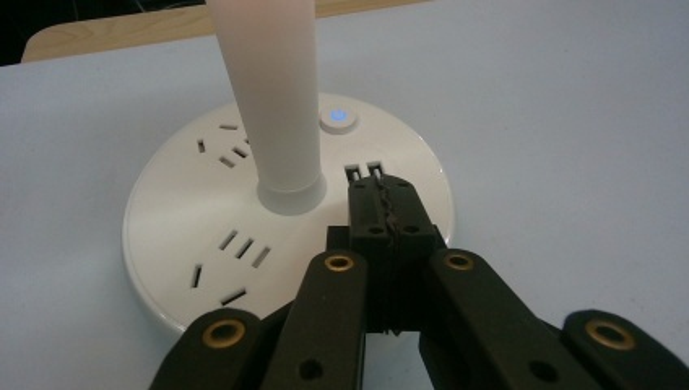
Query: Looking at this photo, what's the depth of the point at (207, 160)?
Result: Approx. 5.4 in
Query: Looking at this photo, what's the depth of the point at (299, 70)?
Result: Approx. 3.2 in
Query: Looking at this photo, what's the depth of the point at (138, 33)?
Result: Approx. 11.2 in
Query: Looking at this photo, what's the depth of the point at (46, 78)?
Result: Approx. 8.5 in
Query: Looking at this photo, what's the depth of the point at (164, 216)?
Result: Approx. 4.8 in
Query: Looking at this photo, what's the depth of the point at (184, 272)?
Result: Approx. 4.3 in
